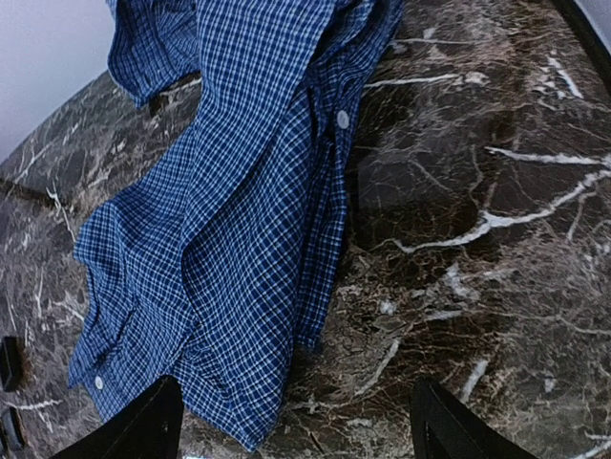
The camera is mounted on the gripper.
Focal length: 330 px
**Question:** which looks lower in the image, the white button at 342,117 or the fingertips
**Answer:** The fingertips.

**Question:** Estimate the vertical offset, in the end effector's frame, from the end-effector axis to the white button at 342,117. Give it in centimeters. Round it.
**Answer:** Up by 7 cm.

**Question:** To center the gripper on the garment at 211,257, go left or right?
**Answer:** Left.

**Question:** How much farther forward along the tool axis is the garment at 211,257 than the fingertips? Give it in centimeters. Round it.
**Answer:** Approx. 12 cm.

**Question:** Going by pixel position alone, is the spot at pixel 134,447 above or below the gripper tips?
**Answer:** Below.

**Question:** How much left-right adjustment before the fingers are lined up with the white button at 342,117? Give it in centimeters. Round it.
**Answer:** Right by 3 cm.

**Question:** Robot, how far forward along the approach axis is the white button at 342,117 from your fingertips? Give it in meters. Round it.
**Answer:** Approx. 0.15 m.

